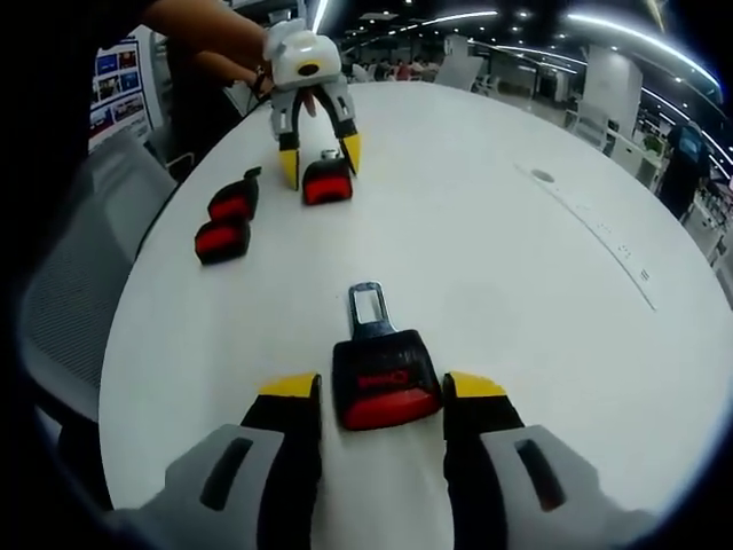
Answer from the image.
Input: From the camera's point of view, which is nearer: the spot at (432, 355) or the spot at (362, 173)?
A. the spot at (432, 355)
B. the spot at (362, 173)
Output: A. the spot at (432, 355)
Input: Any idea how far the spot at (402, 350) is from the spot at (477, 123)?
A. 22.5 in
B. 32.3 in
Output: A. 22.5 in
Input: Which is further off, the spot at (402, 350) or the spot at (477, 123)?
A. the spot at (402, 350)
B. the spot at (477, 123)
Output: B. the spot at (477, 123)
Input: How far away does the spot at (331, 203) sit from the point where this was shot?
A. 16.7 in
B. 9.5 in
Output: B. 9.5 in
Input: How much is the distance from the spot at (432, 355) to the spot at (331, 203)?
A. 15.4 in
B. 3.2 in
C. 33.7 in
D. 7.0 in
Output: D. 7.0 in
Input: How far off is the spot at (391, 64) from whoever took this picture?
A. 137.7 in
B. 215.0 in
Output: A. 137.7 in
Input: Find the depth of the spot at (450, 131).
A. 15.9 in
B. 8.7 in
Output: A. 15.9 in
